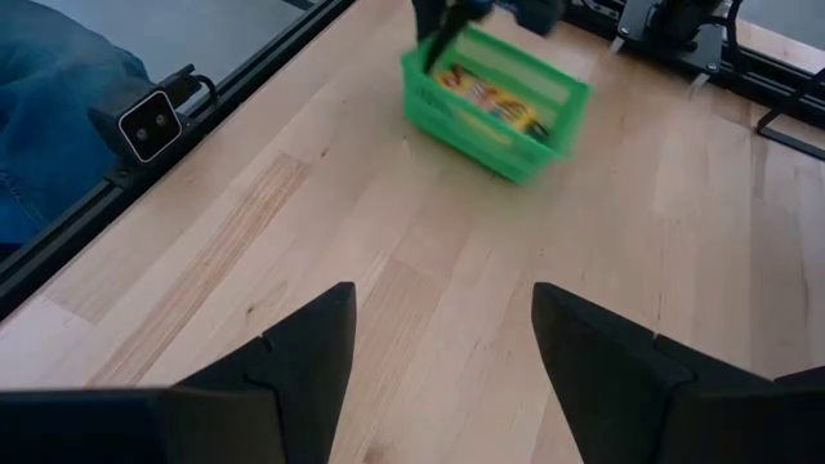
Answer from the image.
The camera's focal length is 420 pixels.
How far does the hand have to reach forward to get level with the green basket at pixel (442,114)?
=> 27.4 cm.
How much higher or lower than the tool line is the green basket at pixel (442,114), as seen by the wrist camera?
=> Estimate: 2.2 cm up.
